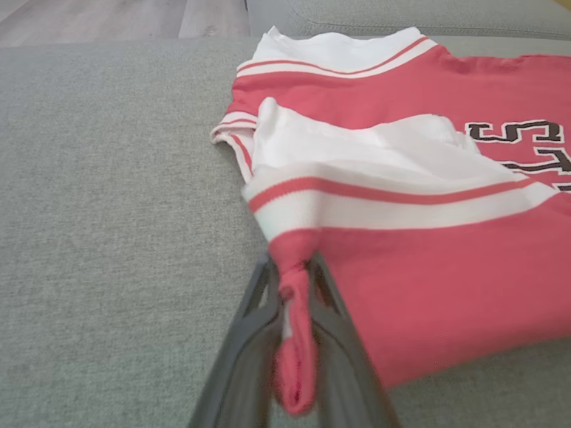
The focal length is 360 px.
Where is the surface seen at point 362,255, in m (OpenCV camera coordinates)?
(0.026, 0.014, 0.123)

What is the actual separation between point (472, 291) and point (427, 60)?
0.213 m

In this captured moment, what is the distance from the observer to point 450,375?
4.84 inches

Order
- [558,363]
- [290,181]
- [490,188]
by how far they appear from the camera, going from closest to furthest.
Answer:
[290,181]
[558,363]
[490,188]

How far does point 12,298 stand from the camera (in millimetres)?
137

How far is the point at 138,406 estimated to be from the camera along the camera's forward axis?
4.47 inches

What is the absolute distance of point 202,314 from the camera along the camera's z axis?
0.443ft

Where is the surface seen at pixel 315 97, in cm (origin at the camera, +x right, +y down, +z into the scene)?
(1.9, -7.3, 23.1)

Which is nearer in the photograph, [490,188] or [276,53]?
[490,188]

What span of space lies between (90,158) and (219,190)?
0.077 m

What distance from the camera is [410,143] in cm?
18.6

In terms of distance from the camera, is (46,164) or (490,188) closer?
(490,188)

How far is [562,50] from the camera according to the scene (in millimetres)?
373

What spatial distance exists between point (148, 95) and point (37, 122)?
2.72 inches

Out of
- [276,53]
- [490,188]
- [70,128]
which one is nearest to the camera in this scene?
[490,188]

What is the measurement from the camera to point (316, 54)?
0.918ft

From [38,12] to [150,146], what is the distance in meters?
1.844

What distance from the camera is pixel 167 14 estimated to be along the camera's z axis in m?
1.566

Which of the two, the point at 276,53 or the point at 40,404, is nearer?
the point at 40,404

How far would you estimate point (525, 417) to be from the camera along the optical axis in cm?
11.5

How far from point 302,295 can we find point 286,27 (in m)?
0.595

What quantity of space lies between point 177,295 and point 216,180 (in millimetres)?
67

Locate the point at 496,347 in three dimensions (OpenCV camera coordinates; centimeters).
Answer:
(7.1, 4.5, 11.7)
